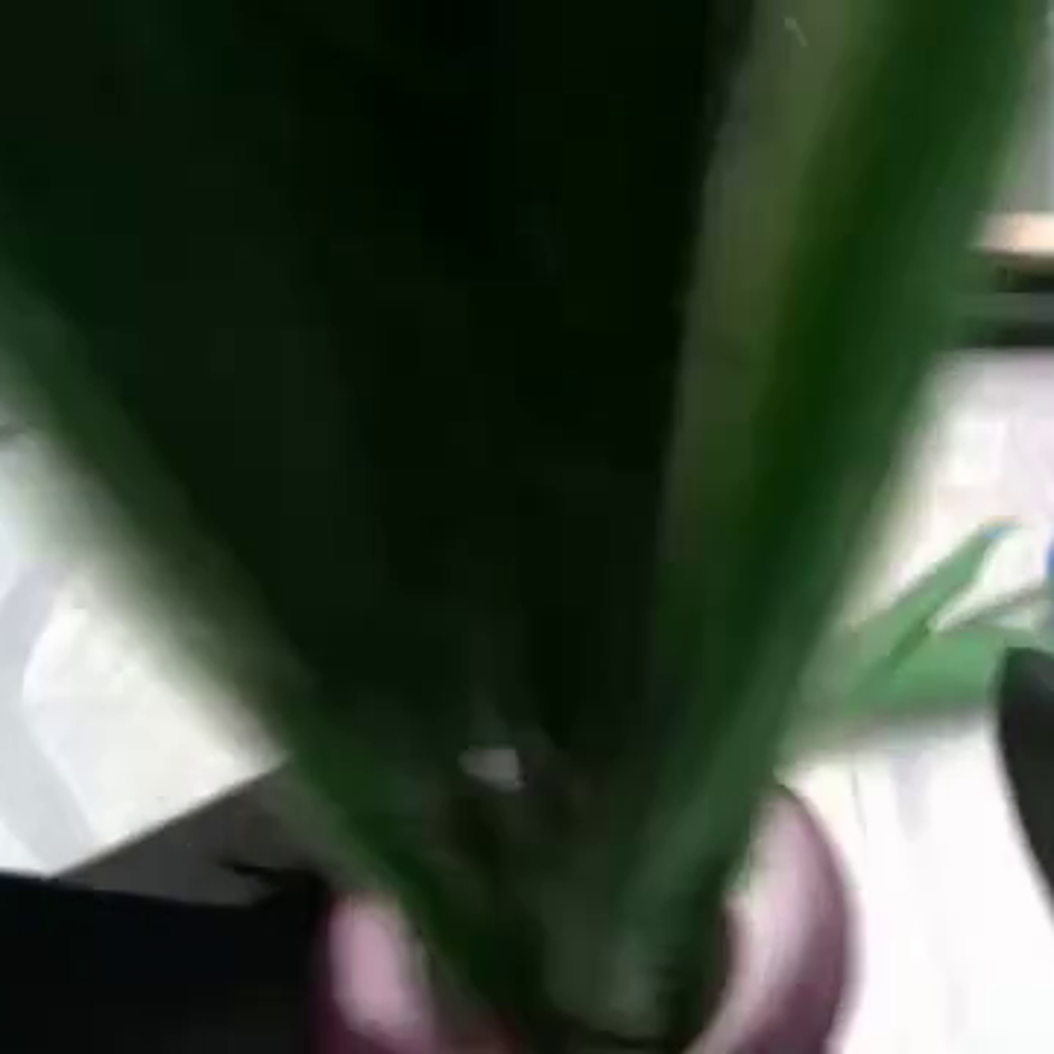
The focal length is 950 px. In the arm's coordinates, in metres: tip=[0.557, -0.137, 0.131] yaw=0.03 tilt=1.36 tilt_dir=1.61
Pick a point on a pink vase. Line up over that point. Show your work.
Pink vase: at (373, 1011)
Where the gripper would land: below the picture
Error right in the picture ≈ -0.032 m
Error up in the picture ≈ -0.042 m (measured in the arm's xy plane; from this camera angle, the point appears above the landing spot)
Picture right, in the arm's axes = (cos(yaw), sin(yaw)) = (cos(0.03), sin(0.03)) = (1.000, 0.030)
Picture up, in the arm's axes = (-sin(yaw), cos(yaw)) = (-0.030, 1.000)
Move = error right × picture right + error up × picture up = -0.032 × (1.000, 0.030) + (-0.042) × (-0.030, 1.000) = (-0.031, -0.043) m
New position = tip + move = (0.557, -0.137) + (-0.031, -0.043) = (0.526, -0.180) m
Length of the move = √((-0.031)² + (-0.043)²) = 0.053 m
Lined up to begin with (within 0.02 m)? 0.053 ≥ 0.02, so no
